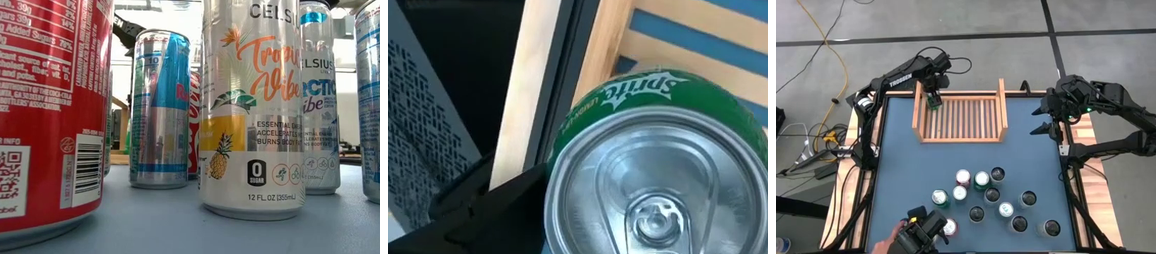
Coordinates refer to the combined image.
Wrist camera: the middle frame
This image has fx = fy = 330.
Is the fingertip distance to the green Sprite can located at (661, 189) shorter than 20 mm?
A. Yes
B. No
B.

